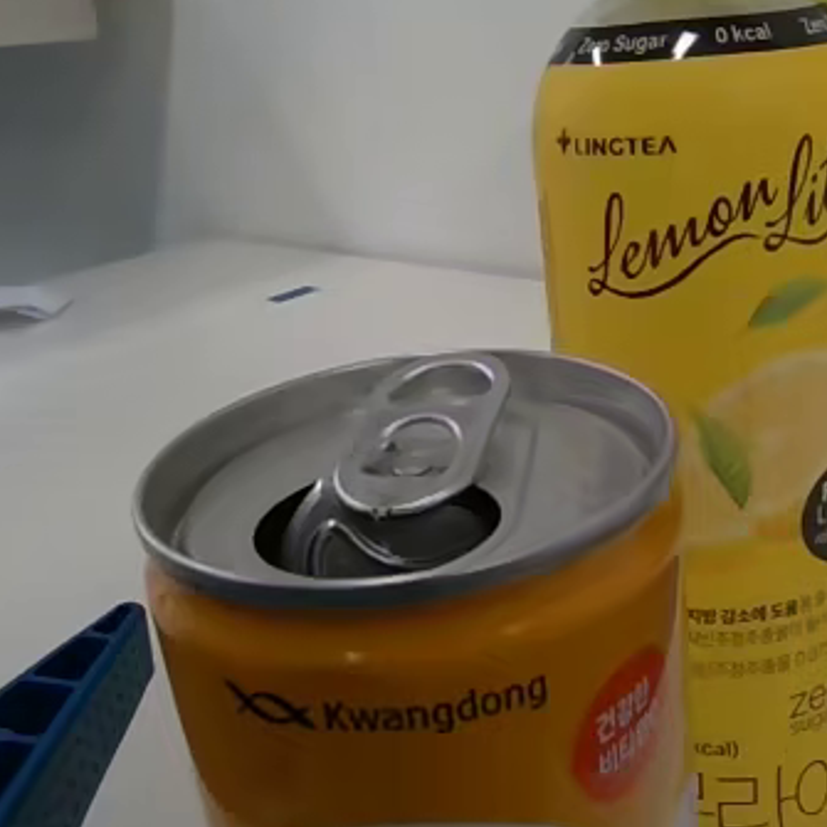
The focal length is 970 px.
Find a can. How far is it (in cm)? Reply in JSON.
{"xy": [435, 759], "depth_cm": 7.4}
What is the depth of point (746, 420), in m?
0.168
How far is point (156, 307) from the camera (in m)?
0.690
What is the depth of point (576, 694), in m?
0.077
